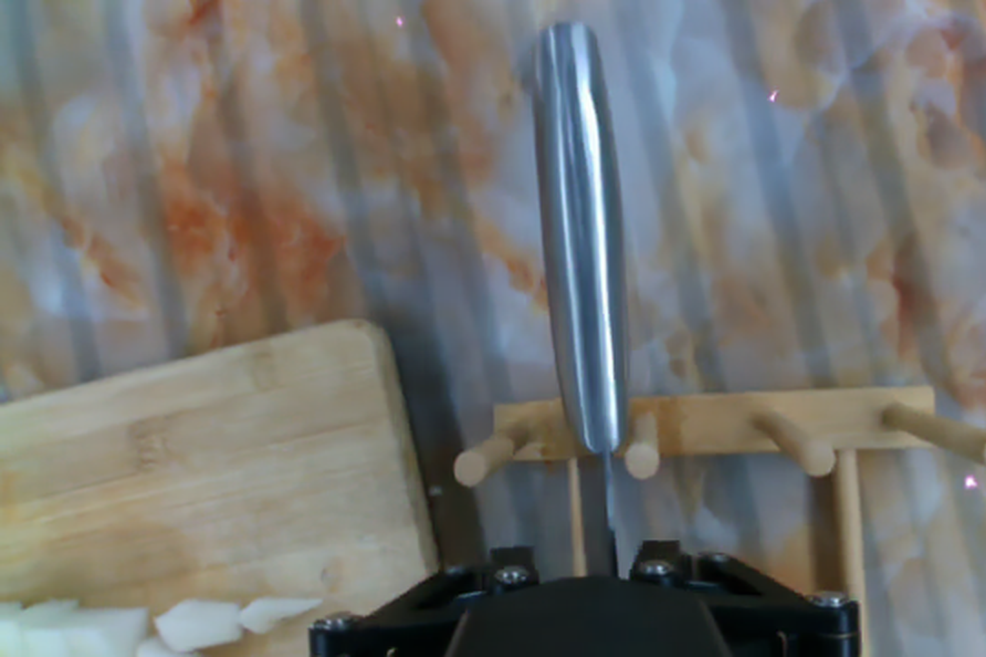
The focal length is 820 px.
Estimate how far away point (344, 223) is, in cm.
32.6
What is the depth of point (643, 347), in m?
0.32
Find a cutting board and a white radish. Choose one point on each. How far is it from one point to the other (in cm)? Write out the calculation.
Cutting board: pixel (209, 475), depth ≈ 31.0 cm
White radish: pixel (196, 626), depth ≈ 29.6 cm
Gap in the image plane ≈ 5.2 cm
Depth gap = 31.0 - 29.6 = 1.4 cm
Distance = sqrt(gap in the image plane^2 + depth gap^2) = sqrt(5.2^2 + 1.4^2) = 5.4 cm
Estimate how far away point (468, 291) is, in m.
0.32
